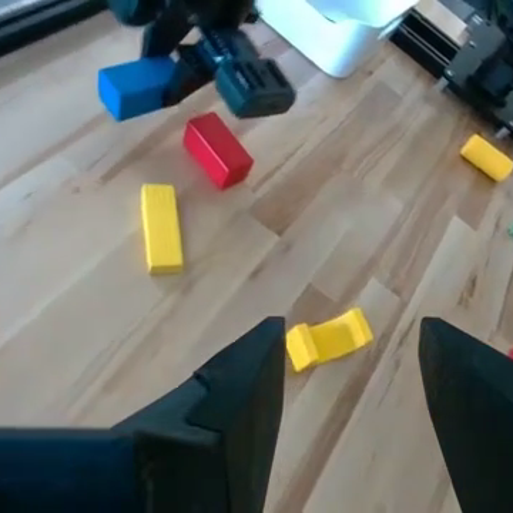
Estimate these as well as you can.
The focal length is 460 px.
Would you agree or disagree that, from the camera's view, the red block near (218, 151) is not on the gripper's left?
disagree
If the picture were mirrored top-to-bottom, would the crooked yellow block near (322, 342) then sit nearer the top edge than the blue cube near (133, 80)?
yes
If the arm was aimed at the red block near (218, 151) but stopped at the crooked yellow block near (322, 342), on which side of its target did it miss, left or right?
right
To line the blue cube near (133, 80) up horizontally with the crooked yellow block near (322, 342) in the image, which way should it not slide, right or left?
left
